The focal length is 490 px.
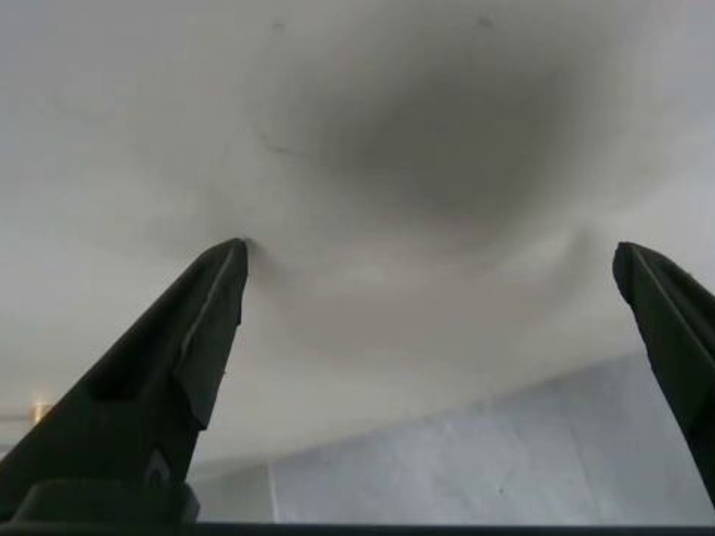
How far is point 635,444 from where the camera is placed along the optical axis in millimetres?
537

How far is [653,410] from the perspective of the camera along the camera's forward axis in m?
0.528

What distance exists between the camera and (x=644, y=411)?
53.3 cm

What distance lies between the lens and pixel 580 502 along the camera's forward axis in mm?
568

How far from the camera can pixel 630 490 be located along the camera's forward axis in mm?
536

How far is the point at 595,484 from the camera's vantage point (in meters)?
0.559
